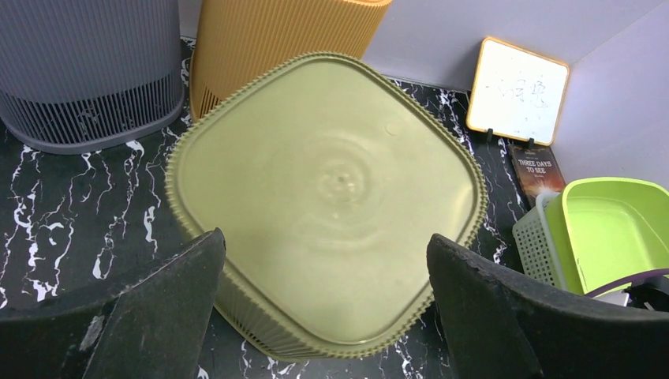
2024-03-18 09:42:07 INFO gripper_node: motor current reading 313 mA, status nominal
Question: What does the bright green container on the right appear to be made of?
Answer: It appears to be made of plastic.

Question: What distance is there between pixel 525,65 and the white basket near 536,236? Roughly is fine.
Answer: 43 cm

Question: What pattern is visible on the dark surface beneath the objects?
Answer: White marble-like veining

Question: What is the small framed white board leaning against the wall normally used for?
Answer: It is normally used for writing or drawing notes that can be wiped away.

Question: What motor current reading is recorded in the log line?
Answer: The recorded motor current reading is 313 mA.

